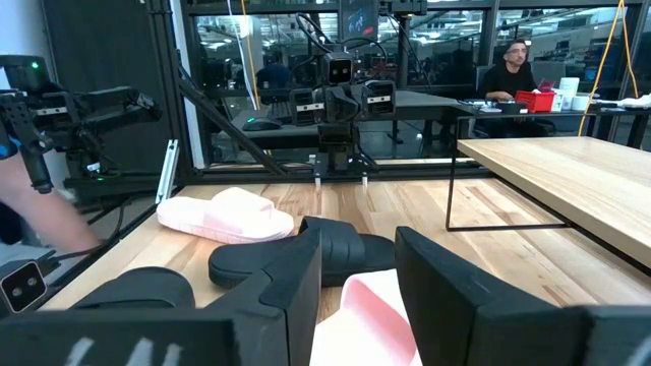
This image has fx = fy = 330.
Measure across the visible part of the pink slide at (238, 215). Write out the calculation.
Physical span ≈ 23.3 cm
Edges: (158, 215), (290, 215)
Span in pixels = 290 - 158 = 132 px
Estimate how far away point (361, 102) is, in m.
0.547
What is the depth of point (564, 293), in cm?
38.0
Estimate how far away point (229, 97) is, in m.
3.479
